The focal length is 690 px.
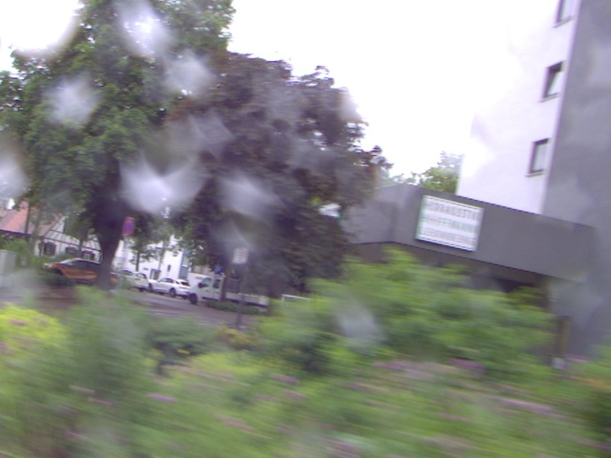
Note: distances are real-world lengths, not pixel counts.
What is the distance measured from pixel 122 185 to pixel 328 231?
15911 mm

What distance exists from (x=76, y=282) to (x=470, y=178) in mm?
19271

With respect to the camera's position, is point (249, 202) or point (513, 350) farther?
point (249, 202)

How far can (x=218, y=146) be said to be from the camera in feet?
46.3

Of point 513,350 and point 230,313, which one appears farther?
point 230,313

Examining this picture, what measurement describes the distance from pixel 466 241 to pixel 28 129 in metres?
20.5

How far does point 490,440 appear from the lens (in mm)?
3463

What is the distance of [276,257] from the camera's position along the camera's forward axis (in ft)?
45.6

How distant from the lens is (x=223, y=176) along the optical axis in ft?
43.5

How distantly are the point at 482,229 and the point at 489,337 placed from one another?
44.5ft

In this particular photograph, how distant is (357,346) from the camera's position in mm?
4625

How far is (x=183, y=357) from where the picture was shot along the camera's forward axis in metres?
7.48

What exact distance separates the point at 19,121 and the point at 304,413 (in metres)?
29.6

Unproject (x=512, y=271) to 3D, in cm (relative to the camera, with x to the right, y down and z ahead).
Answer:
(581, 123, 2093)

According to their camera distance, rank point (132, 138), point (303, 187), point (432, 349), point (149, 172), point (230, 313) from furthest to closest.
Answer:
1. point (230, 313)
2. point (149, 172)
3. point (132, 138)
4. point (303, 187)
5. point (432, 349)

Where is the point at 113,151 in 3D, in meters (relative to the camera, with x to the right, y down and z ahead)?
(-7.82, -3.09, 27.46)

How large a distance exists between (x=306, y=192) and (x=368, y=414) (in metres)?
10.7

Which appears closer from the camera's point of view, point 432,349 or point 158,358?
point 432,349

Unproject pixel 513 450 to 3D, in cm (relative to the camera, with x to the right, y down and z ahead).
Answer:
(124, 130, 433)

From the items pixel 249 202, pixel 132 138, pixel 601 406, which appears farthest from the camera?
pixel 132 138

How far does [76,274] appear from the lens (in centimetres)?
3538

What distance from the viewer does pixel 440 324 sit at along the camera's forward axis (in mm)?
5140

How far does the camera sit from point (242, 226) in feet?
45.6
